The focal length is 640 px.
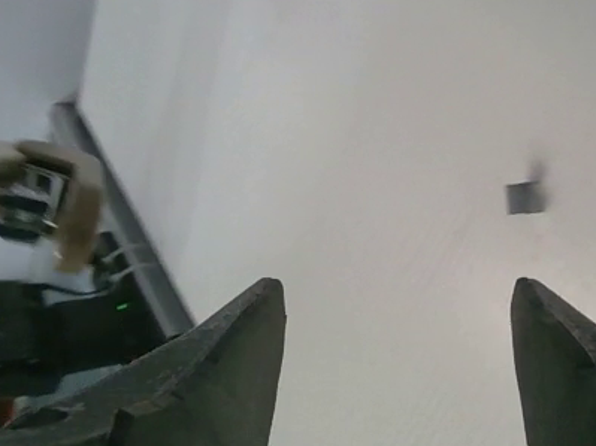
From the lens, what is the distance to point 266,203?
417mm

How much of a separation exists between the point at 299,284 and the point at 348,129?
103mm

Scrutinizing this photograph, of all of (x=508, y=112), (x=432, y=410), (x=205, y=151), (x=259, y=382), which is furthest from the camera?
(x=205, y=151)

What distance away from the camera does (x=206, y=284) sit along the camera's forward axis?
49.7cm

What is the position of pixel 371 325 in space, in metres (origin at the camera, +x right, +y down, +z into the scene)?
(0.039, 0.054, 0.339)

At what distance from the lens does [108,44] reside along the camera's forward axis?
24.76 inches

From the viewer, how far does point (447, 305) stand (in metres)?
0.29

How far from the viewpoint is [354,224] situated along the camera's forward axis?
0.34 m

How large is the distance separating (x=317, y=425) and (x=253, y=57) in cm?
23.2

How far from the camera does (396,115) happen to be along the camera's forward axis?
1.020 ft

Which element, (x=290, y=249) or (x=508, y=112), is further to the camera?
(x=290, y=249)

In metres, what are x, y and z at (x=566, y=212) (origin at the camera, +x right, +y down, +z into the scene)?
(0.103, -0.004, 0.234)

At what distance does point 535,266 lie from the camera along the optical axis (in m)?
0.25

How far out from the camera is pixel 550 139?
0.781ft

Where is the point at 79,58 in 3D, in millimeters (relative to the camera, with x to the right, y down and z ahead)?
(-236, -182, 755)

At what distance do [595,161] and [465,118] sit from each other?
0.219 ft

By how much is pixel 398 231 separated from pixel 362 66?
8.8 centimetres

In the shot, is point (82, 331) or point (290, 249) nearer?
point (290, 249)

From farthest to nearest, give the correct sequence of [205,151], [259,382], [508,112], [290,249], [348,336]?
1. [205,151]
2. [290,249]
3. [348,336]
4. [508,112]
5. [259,382]

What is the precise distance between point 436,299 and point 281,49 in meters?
0.18

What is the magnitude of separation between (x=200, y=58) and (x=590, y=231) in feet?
1.08

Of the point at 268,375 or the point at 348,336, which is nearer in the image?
the point at 268,375

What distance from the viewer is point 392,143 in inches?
12.41
